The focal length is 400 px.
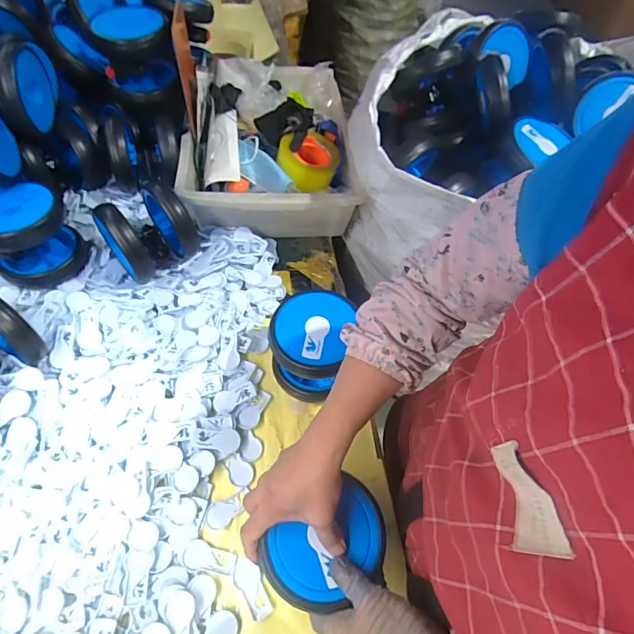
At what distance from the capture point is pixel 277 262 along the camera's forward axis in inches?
30.42

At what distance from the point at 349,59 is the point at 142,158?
4.862 feet

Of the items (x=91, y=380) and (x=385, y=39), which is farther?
(x=385, y=39)

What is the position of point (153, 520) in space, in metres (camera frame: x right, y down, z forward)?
(-0.206, 0.256, 0.505)

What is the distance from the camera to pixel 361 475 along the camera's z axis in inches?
21.96

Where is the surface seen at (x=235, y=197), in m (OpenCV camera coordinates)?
(-0.138, -0.203, 0.682)

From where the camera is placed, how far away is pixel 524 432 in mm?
236

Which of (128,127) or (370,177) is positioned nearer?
(370,177)

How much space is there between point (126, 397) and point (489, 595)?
500mm

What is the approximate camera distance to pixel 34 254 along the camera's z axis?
26.55 inches

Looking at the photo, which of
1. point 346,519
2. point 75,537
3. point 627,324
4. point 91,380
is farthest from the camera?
point 91,380

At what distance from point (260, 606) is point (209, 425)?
22.5 centimetres

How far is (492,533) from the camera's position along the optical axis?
25.5 centimetres

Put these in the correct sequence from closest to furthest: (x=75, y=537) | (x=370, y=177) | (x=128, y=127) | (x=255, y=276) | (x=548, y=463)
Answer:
(x=548, y=463)
(x=75, y=537)
(x=370, y=177)
(x=255, y=276)
(x=128, y=127)

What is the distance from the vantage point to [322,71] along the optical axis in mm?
911

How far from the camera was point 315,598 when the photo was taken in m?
0.389

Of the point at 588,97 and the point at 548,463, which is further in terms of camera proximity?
the point at 588,97

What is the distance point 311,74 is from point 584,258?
887 millimetres

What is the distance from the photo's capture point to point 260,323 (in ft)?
2.224

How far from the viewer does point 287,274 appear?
745mm

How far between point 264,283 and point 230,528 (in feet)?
1.279

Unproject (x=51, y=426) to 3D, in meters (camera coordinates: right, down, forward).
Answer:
(-0.358, 0.147, 0.542)
